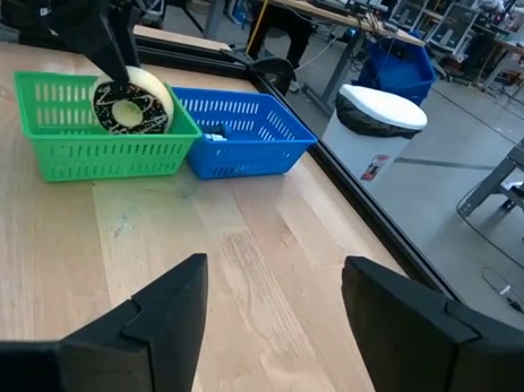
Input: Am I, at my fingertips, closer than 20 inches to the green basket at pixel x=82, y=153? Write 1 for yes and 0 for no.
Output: 1
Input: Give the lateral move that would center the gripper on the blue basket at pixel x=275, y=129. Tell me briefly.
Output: 1.5 inches to the right to line up with the blue basket at pixel x=275, y=129.
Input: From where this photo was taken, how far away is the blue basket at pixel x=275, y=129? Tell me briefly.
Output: Looks like 19.0 inches.
